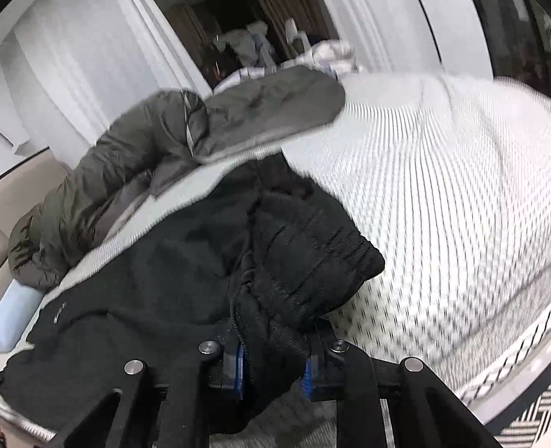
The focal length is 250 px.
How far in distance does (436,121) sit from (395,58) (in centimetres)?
195.7

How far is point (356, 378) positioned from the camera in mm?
63

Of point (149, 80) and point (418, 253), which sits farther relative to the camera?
point (149, 80)

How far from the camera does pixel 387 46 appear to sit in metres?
1.55

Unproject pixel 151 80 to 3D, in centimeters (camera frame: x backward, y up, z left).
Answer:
(-195.3, 145.5, 122.9)

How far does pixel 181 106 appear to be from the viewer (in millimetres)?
779

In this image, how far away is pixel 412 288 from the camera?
14.8 centimetres

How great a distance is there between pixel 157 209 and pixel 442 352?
719mm

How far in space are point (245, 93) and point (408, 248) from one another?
3.255ft

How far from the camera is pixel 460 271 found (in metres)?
0.14

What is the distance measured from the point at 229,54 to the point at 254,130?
11.493ft

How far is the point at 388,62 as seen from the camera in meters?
1.67

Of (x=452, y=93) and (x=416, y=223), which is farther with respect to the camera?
(x=452, y=93)

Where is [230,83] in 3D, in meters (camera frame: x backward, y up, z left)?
(-1.135, 0.735, 0.228)

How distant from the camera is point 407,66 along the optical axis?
1584 mm

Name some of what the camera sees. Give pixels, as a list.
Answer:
- pants (180,267)
- bunched elastic waistband (301,251)

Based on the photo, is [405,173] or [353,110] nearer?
[405,173]

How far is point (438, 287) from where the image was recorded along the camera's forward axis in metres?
0.14
